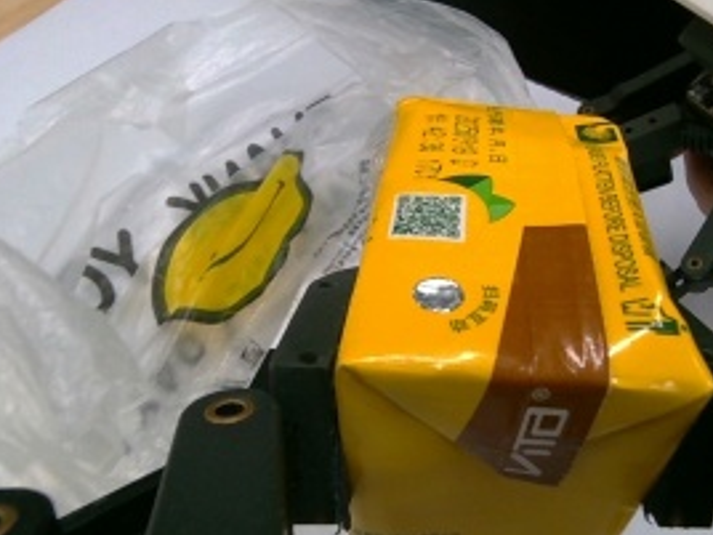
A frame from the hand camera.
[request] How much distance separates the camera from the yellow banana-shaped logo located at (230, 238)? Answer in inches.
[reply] approx. 10.8 in
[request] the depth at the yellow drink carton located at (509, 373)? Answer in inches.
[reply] approx. 2.6 in
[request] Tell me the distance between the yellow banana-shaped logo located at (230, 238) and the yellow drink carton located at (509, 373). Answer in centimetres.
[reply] approx. 23.5 cm
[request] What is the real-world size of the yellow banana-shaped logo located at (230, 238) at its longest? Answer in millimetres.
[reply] approx. 102 mm
